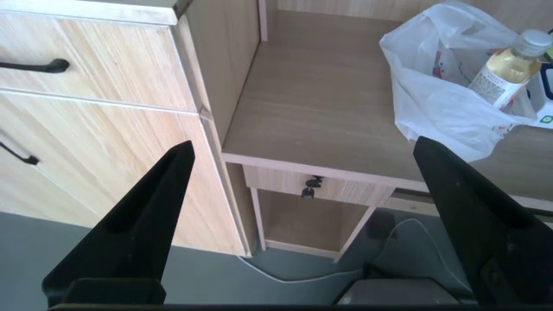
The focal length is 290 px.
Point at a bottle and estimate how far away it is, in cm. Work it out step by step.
Position in the image: (513, 64)
Opposite edges: (498, 51), (528, 79)
Apparent size = sqrt((528 - 498)^2 + (79 - 51)^2) = 41 px
Actual size: about 5.8 cm
Depth = focal length * actual size / apparent size = 290 * 5.8 / 41 = 41.0 cm
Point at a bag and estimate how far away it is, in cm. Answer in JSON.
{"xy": [438, 48], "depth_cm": 59.9}
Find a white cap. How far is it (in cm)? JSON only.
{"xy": [532, 42], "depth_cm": 38.3}
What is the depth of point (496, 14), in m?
0.651
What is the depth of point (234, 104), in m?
0.529
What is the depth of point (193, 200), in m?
0.649
